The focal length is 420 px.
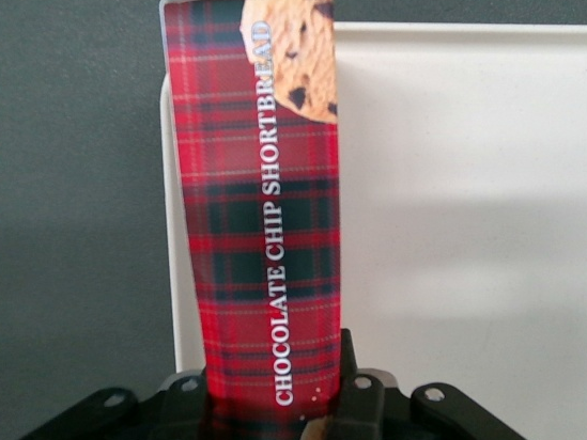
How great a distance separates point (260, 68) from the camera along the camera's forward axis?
95 millimetres

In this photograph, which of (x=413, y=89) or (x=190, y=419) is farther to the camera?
(x=413, y=89)

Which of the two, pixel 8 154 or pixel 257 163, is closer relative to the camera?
pixel 257 163

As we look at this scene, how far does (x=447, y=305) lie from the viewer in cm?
19.7

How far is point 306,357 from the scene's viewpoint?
0.107 metres

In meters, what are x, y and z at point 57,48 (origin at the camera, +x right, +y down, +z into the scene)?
(-0.102, -0.074, 0.181)

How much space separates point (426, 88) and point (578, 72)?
69 millimetres

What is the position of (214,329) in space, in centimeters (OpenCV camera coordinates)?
(-2.0, 2.8, 10.9)

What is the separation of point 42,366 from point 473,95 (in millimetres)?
242

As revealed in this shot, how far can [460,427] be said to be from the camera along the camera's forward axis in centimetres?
9.4

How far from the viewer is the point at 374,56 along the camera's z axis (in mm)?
176

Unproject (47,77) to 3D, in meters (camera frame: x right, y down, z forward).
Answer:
(-0.107, -0.062, 0.184)

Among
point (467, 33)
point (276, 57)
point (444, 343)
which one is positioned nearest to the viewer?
point (276, 57)

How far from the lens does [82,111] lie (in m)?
0.186

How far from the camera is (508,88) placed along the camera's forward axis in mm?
178

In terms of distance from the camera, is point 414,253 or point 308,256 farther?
point 414,253

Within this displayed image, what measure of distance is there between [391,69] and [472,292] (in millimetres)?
111

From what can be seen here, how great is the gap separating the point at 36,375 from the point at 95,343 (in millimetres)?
34

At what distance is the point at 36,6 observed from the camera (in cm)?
17.8

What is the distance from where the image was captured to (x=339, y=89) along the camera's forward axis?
0.180 m

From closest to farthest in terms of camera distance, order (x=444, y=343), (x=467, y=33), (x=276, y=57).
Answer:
(x=276, y=57) < (x=467, y=33) < (x=444, y=343)

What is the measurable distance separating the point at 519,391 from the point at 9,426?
0.844 feet

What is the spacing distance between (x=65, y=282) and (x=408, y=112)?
0.584 ft
